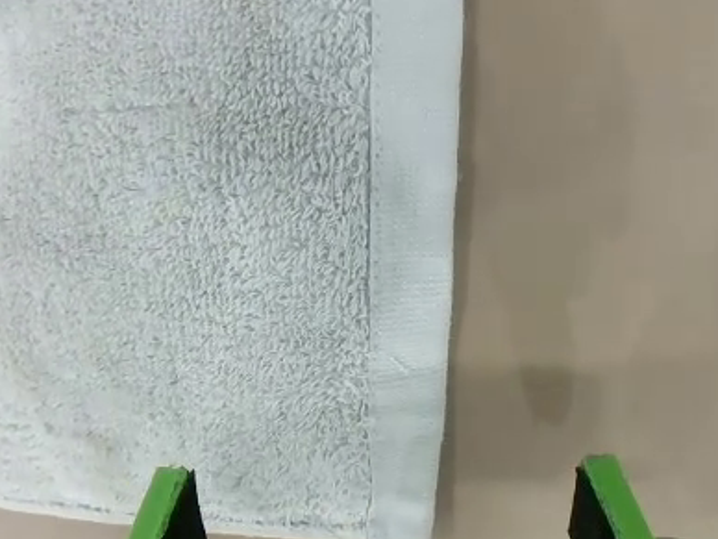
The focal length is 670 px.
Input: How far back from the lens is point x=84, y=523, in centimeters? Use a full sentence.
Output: Point x=84, y=523 appears at a camera distance of 17.3 cm.
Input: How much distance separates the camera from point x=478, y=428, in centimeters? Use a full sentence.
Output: Seen from the camera, point x=478, y=428 lies at a depth of 15.4 cm.
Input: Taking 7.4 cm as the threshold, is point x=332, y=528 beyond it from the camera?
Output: Yes.
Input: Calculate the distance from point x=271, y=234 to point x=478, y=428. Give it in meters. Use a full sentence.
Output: Between point x=271, y=234 and point x=478, y=428, the distance is 0.066 m.
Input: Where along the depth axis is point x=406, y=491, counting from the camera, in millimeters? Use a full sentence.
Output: The camera sees point x=406, y=491 at a depth of 162 mm.
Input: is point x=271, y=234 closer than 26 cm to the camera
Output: Yes.
